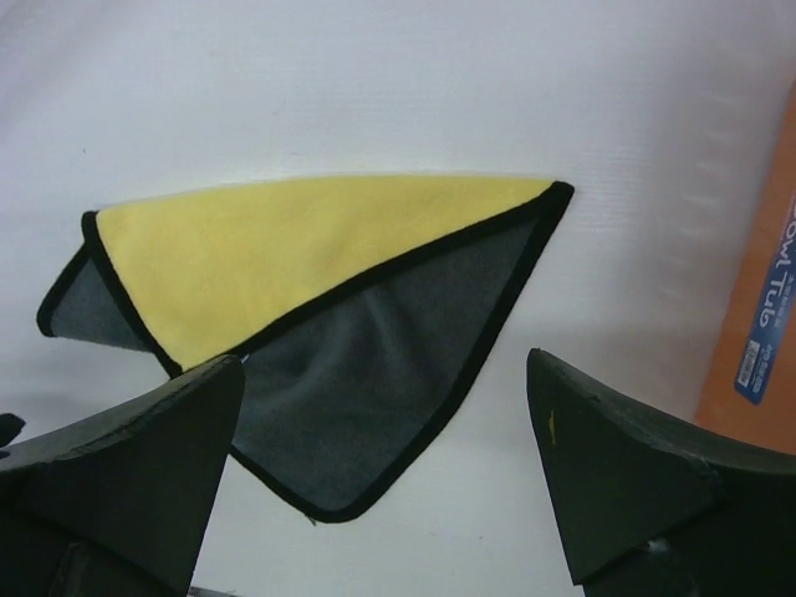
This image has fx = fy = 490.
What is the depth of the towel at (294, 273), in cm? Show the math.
True span ≈ 24.4 cm
Endpoints: (153, 199), (477, 371)
Span in pixels = √((477 − 153)² + (371 − 199)²) = 367 px
Distance from the camera = focal length × true span ÷ span in pixels = 490 × 24.4 ÷ 367 = 32.6 cm
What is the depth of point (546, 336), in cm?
28.4
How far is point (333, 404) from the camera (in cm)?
31.5
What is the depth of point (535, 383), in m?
0.139
